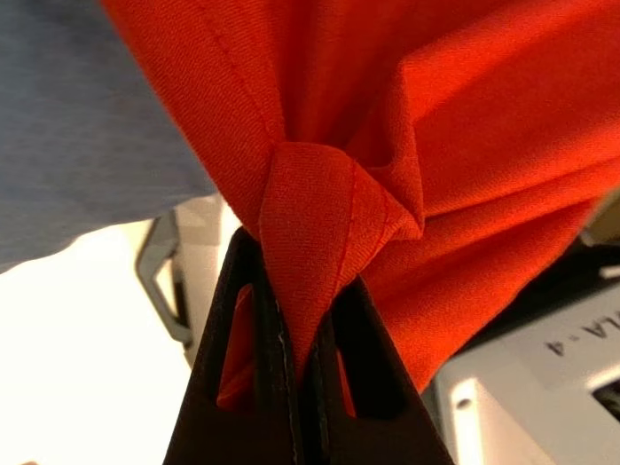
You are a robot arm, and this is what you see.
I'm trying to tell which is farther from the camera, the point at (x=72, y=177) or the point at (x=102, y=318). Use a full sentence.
Between the point at (x=102, y=318) and the point at (x=72, y=177), the one that lies farther from the camera is the point at (x=102, y=318).
